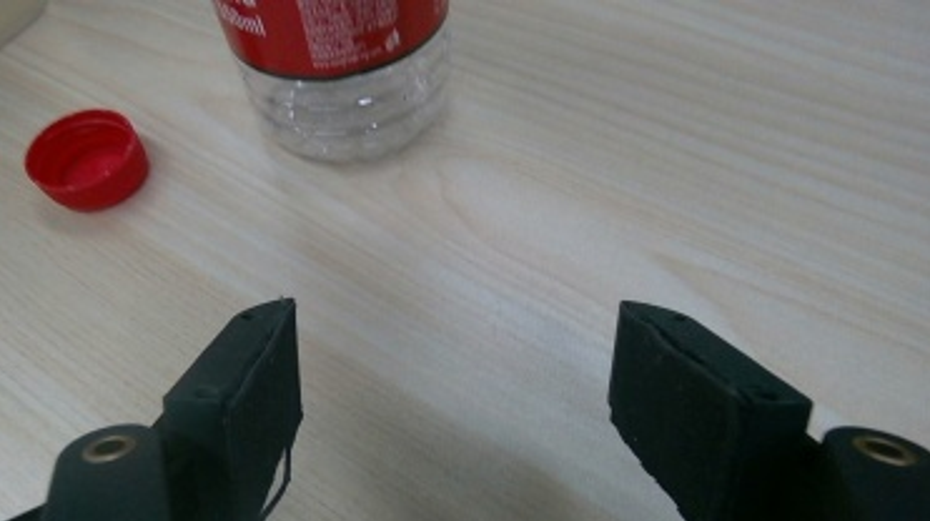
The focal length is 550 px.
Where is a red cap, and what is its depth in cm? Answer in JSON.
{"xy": [86, 159], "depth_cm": 17.4}
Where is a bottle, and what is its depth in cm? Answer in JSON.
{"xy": [344, 58], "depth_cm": 13.3}
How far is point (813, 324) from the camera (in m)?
0.139
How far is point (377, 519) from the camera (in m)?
0.120
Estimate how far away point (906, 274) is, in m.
0.145
